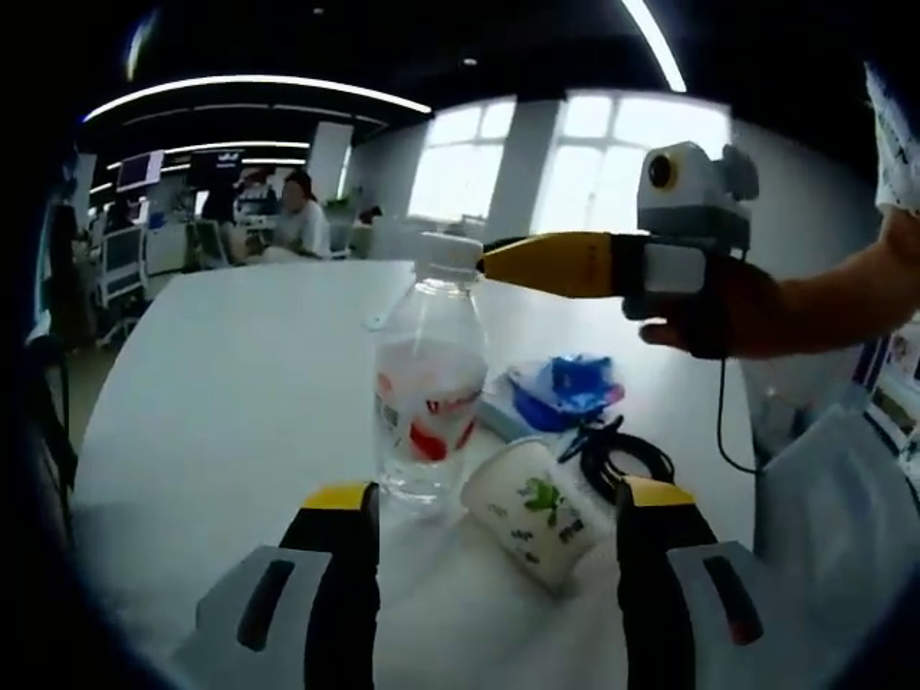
Between the white paper cup and the bottle, the one more in the foreground is the bottle.
The bottle measures 56 millimeters across.
